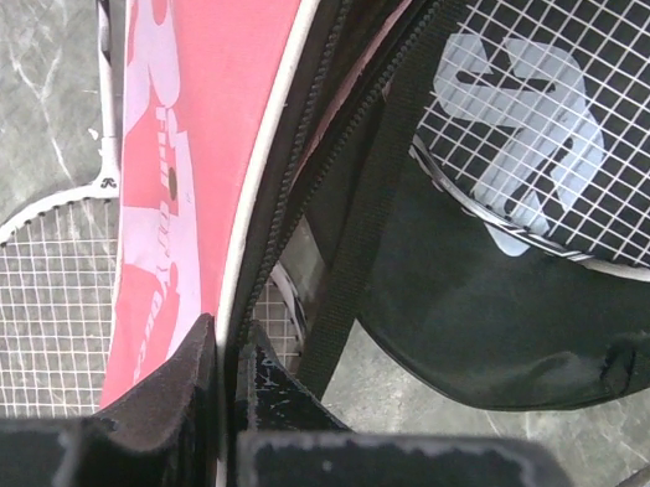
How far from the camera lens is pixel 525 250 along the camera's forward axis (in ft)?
0.888

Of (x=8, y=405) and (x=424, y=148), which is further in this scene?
(x=8, y=405)

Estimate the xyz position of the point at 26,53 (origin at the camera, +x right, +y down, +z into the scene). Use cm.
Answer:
(-16.1, -10.3, 27.4)

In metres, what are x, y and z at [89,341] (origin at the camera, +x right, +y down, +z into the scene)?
(-0.134, 0.056, 0.288)

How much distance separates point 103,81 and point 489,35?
0.643 feet

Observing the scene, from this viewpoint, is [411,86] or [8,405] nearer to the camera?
[411,86]

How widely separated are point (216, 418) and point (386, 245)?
18.5cm

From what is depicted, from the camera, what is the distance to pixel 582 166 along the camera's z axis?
273 millimetres

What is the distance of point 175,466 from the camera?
4.9 cm

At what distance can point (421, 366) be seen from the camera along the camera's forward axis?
26.5cm

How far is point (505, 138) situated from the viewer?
0.274 metres

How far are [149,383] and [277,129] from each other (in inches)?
2.03

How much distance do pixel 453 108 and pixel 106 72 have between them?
0.179m

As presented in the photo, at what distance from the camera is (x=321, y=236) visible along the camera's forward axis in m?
0.268

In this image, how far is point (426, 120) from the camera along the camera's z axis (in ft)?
0.883

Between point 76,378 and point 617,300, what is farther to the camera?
point 76,378

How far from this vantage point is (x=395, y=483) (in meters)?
0.032

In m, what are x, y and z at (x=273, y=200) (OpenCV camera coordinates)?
(-0.010, -0.008, 0.104)

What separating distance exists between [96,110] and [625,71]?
0.262 metres

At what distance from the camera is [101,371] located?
0.290 meters

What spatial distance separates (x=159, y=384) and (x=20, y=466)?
0.206ft
